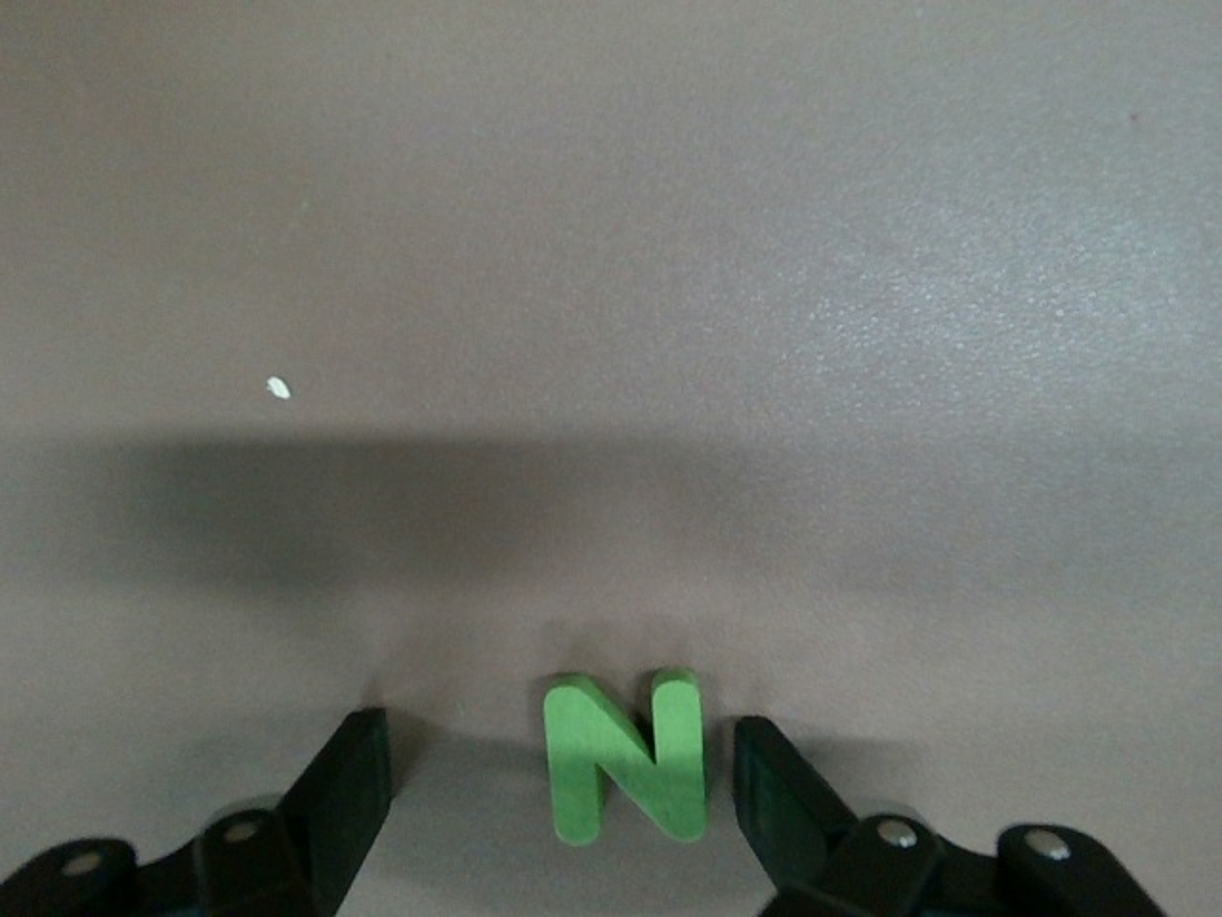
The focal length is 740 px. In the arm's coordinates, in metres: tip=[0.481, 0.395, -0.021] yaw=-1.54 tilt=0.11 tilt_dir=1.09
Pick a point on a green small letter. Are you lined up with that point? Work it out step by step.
Green small letter: at (592, 736)
Where the gripper would land: (566, 730)
Error right in the image ≈ 0.009 m
Error up in the image ≈ 0.009 m
Image right, in the arm's axes = (cos(yaw), sin(yaw)) = (cos(-1.54), sin(-1.54)) = (0.031, -1.000)
Image up, in the arm's axes = (-sin(yaw), cos(yaw)) = (1.000, 0.031)
Move = error right · image right + error up · image up = 0.009 · (0.031, -1.000) + 0.009 · (1.000, 0.031) = (0.009, -0.009) m
Target = tip + move = (0.481, 0.395) + (0.009, -0.009) = (0.490, 0.386) m
Distance to move = √(0.009² + (-0.009)²) = 0.013 m
Lined up (within 0.02 m)? 0.013 < 0.02, so yes
